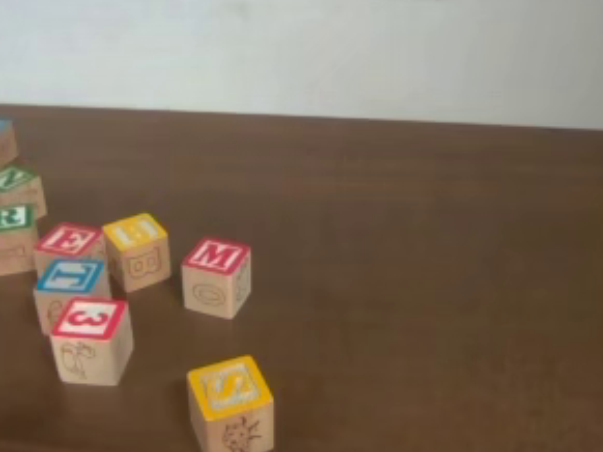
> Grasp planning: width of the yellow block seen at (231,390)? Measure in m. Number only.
0.029
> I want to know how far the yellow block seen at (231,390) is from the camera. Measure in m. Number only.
0.290
